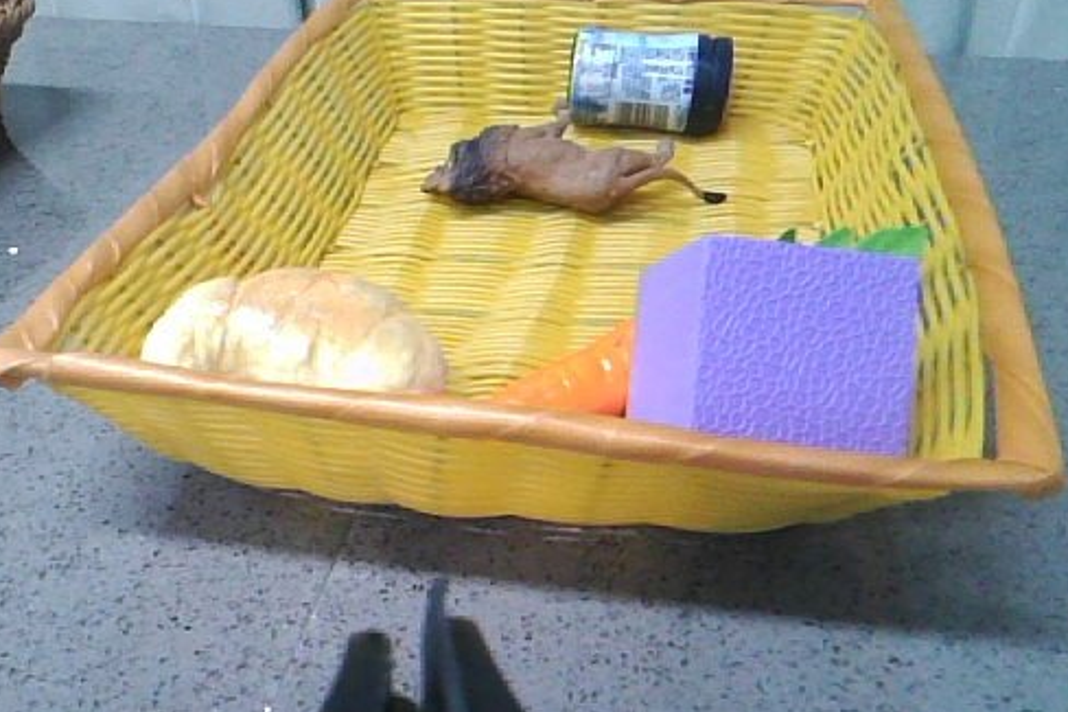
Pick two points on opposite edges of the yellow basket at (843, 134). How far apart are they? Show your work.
True size ≈ 29.6 cm
Edges: (97, 242), (1010, 263)
Apparent size = √((1010 − 97)² + (263 − 242)²) = 913 px
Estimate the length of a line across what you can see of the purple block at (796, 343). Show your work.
True size ≈ 7.6 cm
Edges: (640, 325), (912, 357)
Apparent size = √((912 − 640)² + (357 − 325)²) = 274 px
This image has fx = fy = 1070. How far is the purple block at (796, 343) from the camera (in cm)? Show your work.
Distance from the camera = focal length × true size / apparent size = 1070 × 7.6 / 274 = 29.7 cm
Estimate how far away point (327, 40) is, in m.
0.539
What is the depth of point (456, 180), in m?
0.498
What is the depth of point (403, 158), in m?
0.557
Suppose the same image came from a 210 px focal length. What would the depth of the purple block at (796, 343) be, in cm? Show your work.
Distance from the camera = focal length × true size / apparent size = 210 × 7.6 / 274 = 5.8 cm
